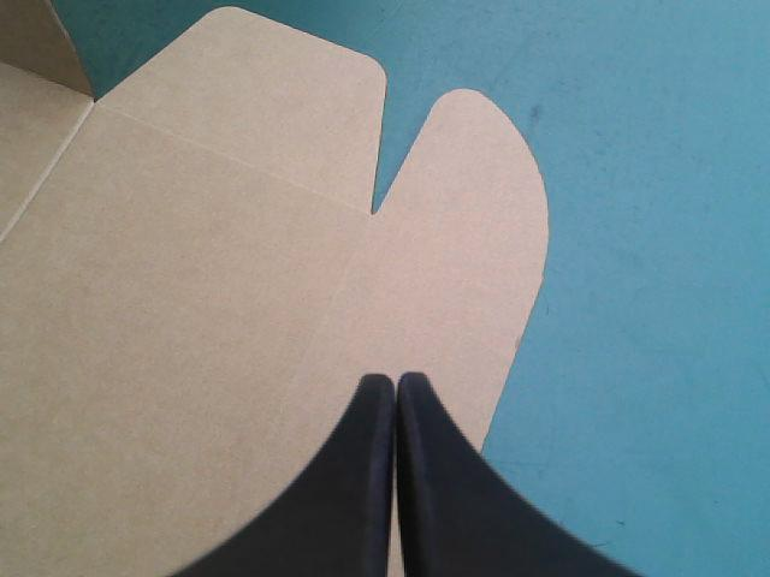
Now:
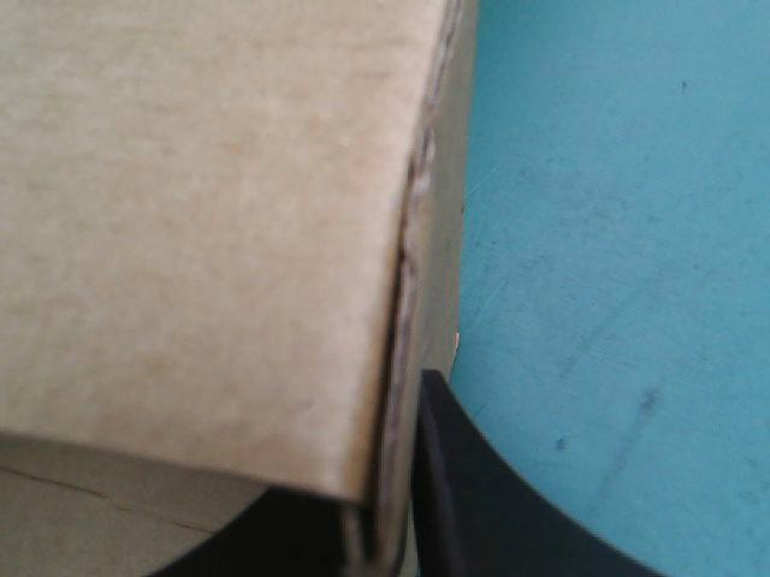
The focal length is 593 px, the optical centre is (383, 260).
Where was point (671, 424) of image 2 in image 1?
[550, 122]
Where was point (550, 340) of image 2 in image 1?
[469, 89]
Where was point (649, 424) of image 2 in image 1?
[537, 125]
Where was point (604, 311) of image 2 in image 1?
[499, 67]
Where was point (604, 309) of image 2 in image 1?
[499, 66]
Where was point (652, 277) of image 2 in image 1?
[524, 42]
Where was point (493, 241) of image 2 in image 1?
[419, 35]
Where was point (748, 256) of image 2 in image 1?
[577, 23]
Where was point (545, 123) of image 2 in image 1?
out of view
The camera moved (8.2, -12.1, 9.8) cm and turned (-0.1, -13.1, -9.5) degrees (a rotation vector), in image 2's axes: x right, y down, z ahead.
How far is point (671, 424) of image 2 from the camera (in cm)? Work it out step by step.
In image 1: (550, 122)
Lens distortion: small
Without the rotation = (550, 122) rotated by (0.1, 13.1, 9.5) degrees = (733, 151)
Parallax in y = 151 - 424 = -273 px
Pixels from centre = 151 - 260 = -109 px
Depth = (focal length · move down - pixels from centre · move ahead) / parallax = (593 · (-12.1) - (-109) · 9.8) / (-273) = (-7175.3 - (-1068.2)) / (-273) = -6107.1 / (-273) = 22.4 cm
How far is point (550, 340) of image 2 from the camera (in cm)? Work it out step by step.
In image 1: (469, 89)
Lens distortion: small
Without the rotation = (469, 89) rotated by (0.1, 13.1, 9.5) degrees = (644, 106)
Parallax in y = 106 - 340 = -234 px
Pixels from centre = 106 - 260 = -154 px
Depth = (focal length · move down - pixels from centre · move ahead) / parallax = (593 · (-12.1) - (-154) · 9.8) / (-234) = (-7175.3 - (-1509.2)) / (-234) = -5666.1 / (-234) = 24.2 cm
